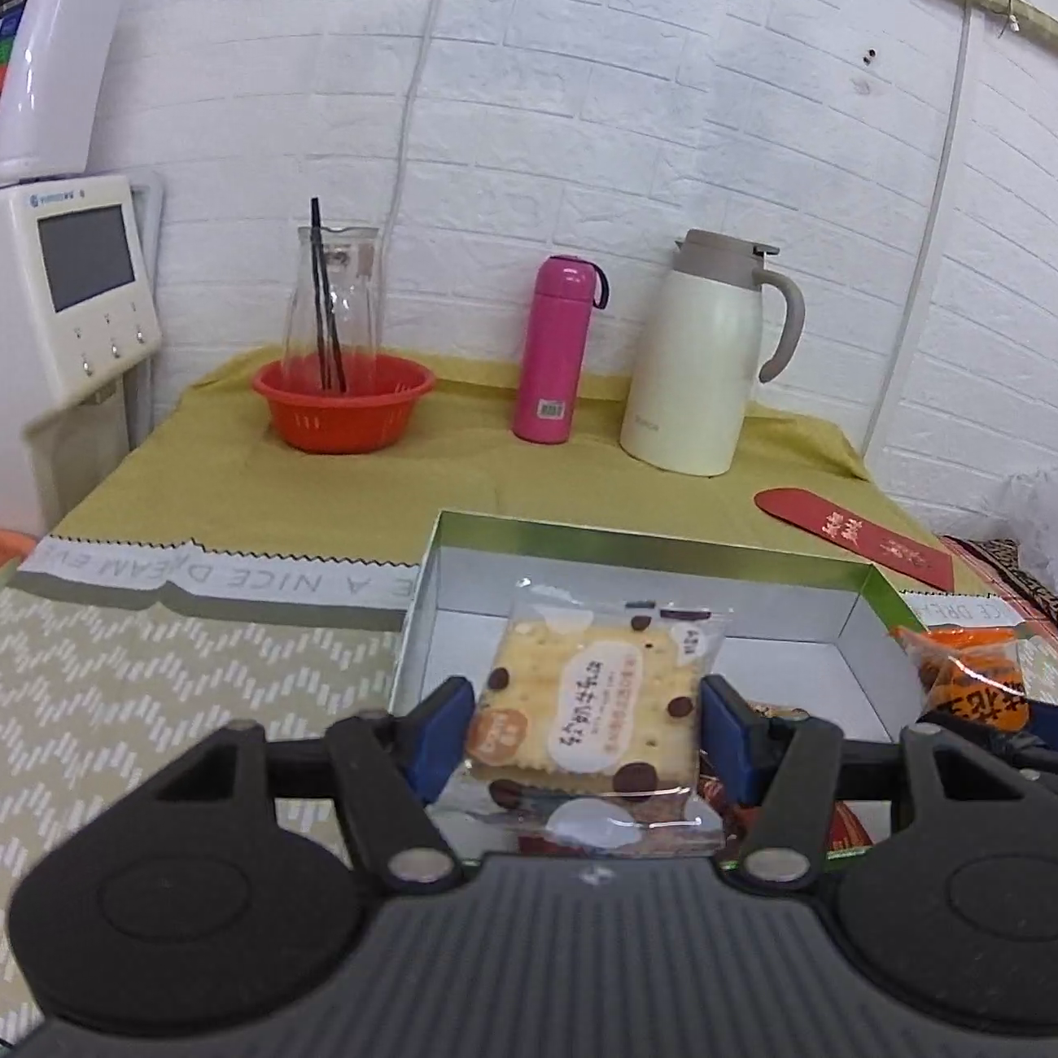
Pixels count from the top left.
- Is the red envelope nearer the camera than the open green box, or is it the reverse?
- The open green box.
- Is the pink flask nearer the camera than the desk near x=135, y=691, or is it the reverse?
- The desk.
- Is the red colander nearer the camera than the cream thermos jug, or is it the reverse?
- The red colander.
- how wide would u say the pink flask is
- Roughly 64 millimetres.
